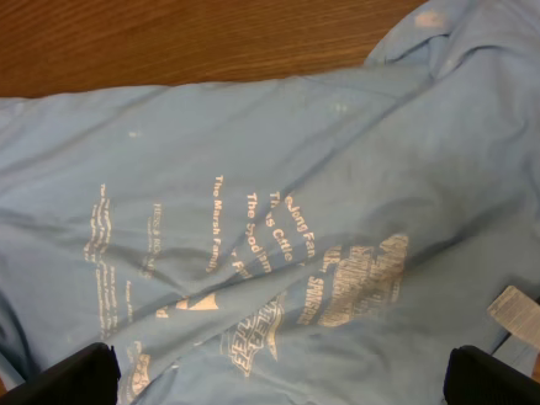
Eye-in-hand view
sideways move to the small white label (millimetres): right: 165
approach-axis distance from fingertips to the small white label (millimetres): 143
